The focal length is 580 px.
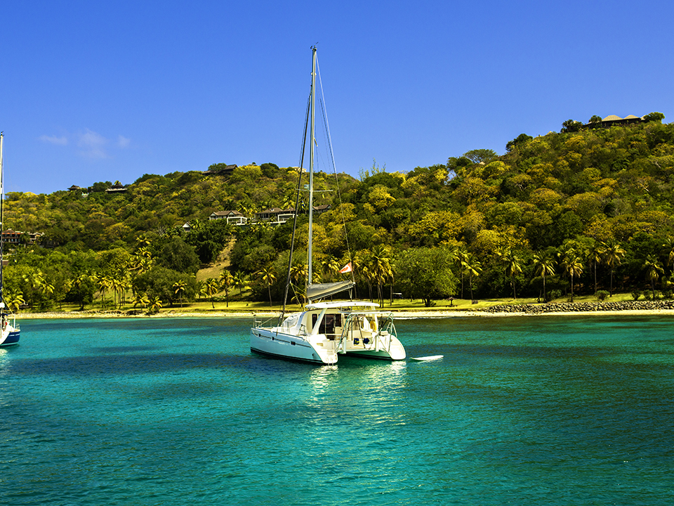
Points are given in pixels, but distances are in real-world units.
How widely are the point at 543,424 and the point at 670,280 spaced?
68.1 meters

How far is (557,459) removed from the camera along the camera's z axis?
15.4m

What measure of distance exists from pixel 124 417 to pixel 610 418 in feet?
55.6

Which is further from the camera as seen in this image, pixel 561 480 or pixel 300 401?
pixel 300 401

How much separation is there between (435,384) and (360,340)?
6129mm

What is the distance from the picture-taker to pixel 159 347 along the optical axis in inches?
1831

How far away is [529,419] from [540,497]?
7335 millimetres

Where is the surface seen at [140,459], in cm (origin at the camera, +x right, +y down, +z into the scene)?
(-537, 564, 1562)

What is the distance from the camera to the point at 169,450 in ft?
53.8

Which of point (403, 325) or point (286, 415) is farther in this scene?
point (403, 325)

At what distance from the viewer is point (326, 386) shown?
26.4 meters

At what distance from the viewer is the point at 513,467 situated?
1481 cm

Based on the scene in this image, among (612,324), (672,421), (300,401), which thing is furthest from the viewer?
(612,324)

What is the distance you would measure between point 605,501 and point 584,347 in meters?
29.6

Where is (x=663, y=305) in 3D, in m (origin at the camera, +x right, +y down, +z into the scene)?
(39.55, 6.38, 72.41)

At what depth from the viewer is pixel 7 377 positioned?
102 ft

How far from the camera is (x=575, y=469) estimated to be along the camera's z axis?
47.7 feet

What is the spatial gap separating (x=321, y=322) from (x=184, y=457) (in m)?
16.8

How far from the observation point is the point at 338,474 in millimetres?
14446

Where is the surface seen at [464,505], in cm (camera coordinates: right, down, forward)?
(269, 536, 1244)

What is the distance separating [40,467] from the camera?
49.1ft

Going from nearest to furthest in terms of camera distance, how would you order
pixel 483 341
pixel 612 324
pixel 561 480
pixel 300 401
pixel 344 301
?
pixel 561 480, pixel 300 401, pixel 344 301, pixel 483 341, pixel 612 324

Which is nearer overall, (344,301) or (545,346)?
(344,301)
